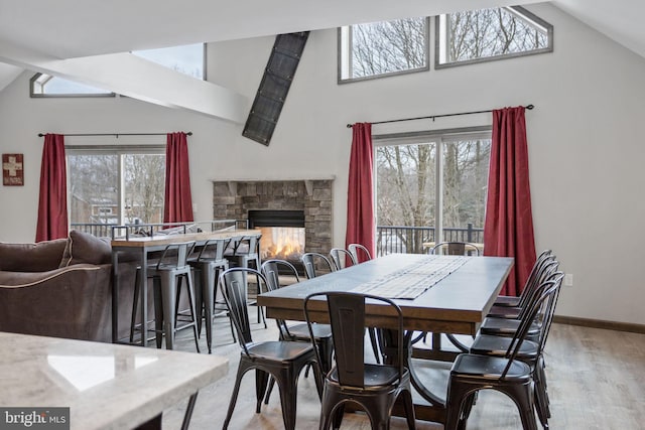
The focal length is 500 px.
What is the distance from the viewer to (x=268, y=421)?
282cm

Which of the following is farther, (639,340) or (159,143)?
(159,143)

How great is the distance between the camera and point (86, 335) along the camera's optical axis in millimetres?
3848

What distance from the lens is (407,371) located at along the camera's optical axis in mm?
2346

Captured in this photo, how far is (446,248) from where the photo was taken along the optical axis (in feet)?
19.3

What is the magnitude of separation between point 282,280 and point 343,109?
239cm

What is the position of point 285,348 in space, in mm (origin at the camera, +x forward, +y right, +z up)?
(2729, -202, -734)

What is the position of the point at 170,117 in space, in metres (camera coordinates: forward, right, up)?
(7.50, -2.28, 1.47)

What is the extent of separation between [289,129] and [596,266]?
4.10 m

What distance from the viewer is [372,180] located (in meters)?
6.29

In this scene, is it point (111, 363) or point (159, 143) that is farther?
point (159, 143)

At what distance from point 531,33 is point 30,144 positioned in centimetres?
729

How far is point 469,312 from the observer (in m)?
2.06

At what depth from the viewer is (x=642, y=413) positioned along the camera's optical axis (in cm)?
288

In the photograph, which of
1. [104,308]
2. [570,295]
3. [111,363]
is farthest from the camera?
[570,295]

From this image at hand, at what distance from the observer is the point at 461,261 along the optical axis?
403 centimetres

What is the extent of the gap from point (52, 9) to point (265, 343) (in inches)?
110

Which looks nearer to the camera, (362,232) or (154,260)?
(154,260)

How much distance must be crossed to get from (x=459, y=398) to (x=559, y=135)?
12.5ft

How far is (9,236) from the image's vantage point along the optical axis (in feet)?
25.7

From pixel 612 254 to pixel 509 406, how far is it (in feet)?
8.81

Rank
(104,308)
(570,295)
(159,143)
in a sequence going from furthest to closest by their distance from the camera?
(159,143) → (570,295) → (104,308)

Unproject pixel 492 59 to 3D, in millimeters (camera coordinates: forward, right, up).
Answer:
(5488, 1871, 1710)
